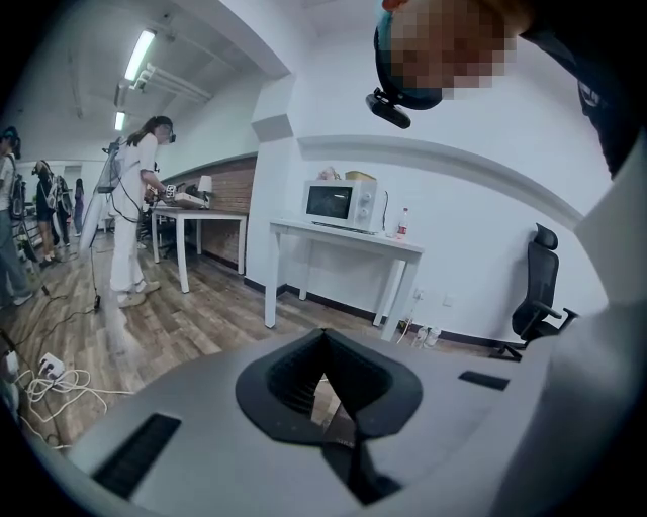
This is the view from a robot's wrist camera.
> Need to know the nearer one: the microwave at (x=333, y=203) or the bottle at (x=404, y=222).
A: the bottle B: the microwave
B
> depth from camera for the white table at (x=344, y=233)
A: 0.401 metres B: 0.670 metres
B
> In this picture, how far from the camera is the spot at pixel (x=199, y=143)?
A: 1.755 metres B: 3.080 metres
A
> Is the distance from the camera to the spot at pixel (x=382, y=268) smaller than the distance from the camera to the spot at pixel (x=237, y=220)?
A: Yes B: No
A
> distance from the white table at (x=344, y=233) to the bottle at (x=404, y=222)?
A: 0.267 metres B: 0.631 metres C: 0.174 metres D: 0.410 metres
B
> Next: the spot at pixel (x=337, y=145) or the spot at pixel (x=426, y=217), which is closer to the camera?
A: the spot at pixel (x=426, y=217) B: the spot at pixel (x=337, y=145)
A
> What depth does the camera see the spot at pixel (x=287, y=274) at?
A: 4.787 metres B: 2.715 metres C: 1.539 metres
C
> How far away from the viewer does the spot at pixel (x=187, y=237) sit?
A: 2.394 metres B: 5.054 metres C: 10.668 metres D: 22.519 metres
A
